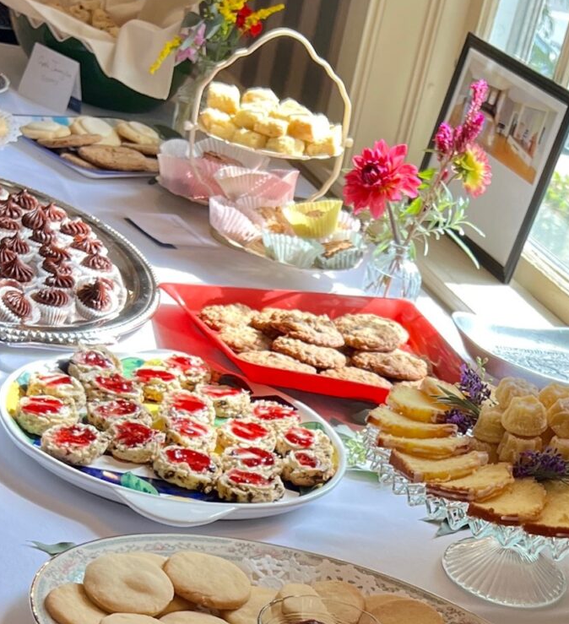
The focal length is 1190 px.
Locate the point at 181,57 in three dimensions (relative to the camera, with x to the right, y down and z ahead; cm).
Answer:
(-18, -45, 210)

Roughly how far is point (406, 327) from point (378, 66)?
0.75 meters

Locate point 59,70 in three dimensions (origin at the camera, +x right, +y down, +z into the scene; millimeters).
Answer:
(-438, -470, 2306)

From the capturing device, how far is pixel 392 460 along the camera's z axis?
3.52 ft

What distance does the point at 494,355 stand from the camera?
1533 millimetres

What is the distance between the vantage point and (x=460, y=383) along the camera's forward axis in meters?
1.19

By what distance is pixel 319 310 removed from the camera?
5.42 feet

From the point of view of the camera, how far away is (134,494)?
111 cm

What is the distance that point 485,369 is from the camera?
61.2 inches

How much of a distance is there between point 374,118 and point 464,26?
0.79 ft

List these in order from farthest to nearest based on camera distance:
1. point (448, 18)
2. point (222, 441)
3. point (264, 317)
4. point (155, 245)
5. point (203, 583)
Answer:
1. point (448, 18)
2. point (155, 245)
3. point (264, 317)
4. point (222, 441)
5. point (203, 583)

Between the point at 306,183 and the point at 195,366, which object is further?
the point at 306,183

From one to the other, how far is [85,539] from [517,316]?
0.94 meters

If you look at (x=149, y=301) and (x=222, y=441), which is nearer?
(x=222, y=441)

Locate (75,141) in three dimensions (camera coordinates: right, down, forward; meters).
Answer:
(-0.37, -0.30, 2.10)

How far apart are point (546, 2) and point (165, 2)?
898mm

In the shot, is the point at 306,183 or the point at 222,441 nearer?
the point at 222,441

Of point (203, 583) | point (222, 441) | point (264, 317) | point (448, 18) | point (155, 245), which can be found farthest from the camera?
point (448, 18)

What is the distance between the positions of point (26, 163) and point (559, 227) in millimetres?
901

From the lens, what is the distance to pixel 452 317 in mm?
1647

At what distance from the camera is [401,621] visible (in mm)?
992

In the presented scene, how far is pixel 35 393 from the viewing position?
1261 mm

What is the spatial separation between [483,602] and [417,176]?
0.73m
